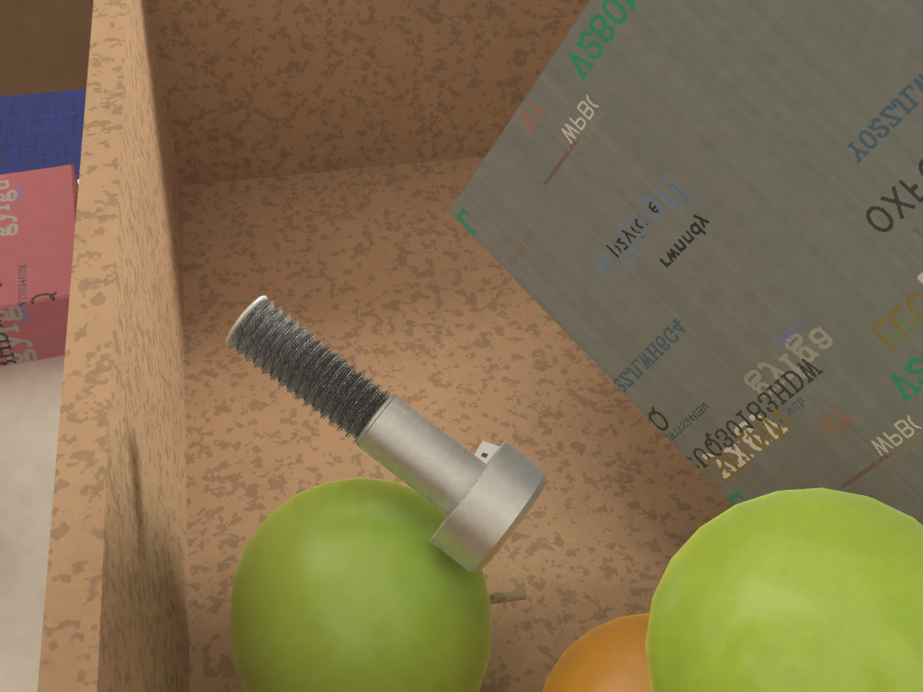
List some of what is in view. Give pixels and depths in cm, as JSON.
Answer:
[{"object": "bolt", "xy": [397, 436], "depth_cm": 29.5}]

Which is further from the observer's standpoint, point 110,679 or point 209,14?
point 209,14

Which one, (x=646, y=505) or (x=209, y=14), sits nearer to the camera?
(x=646, y=505)

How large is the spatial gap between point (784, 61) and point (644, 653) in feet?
0.45

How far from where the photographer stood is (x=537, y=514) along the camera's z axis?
15.58 inches

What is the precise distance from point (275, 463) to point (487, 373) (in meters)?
0.08

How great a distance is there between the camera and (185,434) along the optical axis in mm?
419

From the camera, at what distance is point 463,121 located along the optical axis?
52.0 cm

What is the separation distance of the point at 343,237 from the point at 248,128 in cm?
6.1

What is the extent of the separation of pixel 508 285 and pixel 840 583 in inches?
10.40

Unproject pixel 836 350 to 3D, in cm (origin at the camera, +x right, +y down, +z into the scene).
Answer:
(9.0, 0.1, 30.1)

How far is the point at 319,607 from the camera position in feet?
0.96

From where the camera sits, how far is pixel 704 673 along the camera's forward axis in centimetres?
22.8

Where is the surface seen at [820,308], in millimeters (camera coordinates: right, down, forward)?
(86, -9, 298)

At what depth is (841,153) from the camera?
10.87 inches

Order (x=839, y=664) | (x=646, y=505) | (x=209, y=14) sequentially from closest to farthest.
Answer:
(x=839, y=664), (x=646, y=505), (x=209, y=14)

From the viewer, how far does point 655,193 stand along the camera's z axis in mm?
312

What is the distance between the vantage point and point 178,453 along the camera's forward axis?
0.39 m
